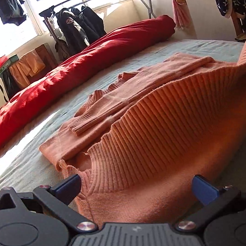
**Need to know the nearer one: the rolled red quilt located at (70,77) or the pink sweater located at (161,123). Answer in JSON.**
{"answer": "pink sweater"}

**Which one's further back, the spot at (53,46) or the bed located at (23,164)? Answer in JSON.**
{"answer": "spot at (53,46)"}

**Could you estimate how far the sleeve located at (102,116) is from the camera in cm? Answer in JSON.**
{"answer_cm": 34.7}

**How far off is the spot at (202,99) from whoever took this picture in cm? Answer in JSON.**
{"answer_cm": 17.4}

